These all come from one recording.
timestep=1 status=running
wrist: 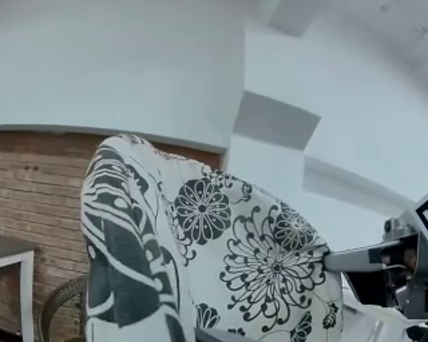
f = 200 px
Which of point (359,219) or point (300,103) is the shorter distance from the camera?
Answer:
Point (300,103).
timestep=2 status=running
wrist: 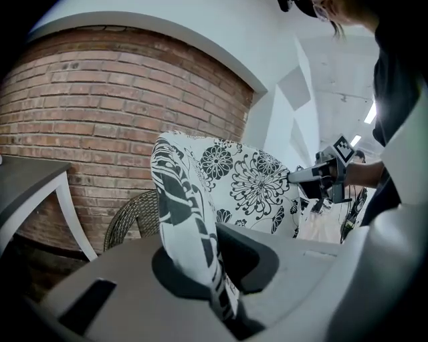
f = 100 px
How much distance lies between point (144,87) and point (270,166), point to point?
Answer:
Roughly 23.0 in.
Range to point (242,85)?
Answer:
Roughly 22.7 in.
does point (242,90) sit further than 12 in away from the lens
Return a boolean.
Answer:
True
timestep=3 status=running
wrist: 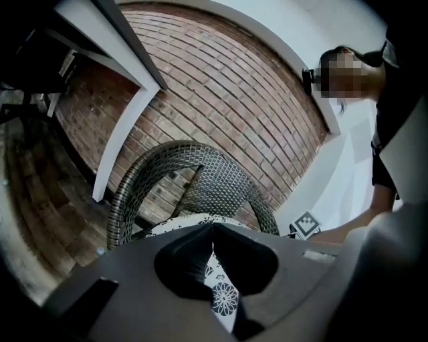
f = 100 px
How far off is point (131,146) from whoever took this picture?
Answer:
Roughly 16.9 in.
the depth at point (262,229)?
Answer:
Roughly 15.4 in.
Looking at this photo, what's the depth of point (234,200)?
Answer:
Roughly 17.1 in.
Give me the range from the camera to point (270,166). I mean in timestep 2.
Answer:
Roughly 9.2 in.
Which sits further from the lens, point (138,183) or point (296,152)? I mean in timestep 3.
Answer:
Point (296,152).
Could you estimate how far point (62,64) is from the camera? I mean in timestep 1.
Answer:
Roughly 39.3 in.
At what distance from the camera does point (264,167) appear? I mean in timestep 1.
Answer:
Roughly 40.6 in.
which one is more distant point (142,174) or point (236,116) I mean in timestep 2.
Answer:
Point (236,116).
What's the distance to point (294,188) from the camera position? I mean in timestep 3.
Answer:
Roughly 23.8 in.
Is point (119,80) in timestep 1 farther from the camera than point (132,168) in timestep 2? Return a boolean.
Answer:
True
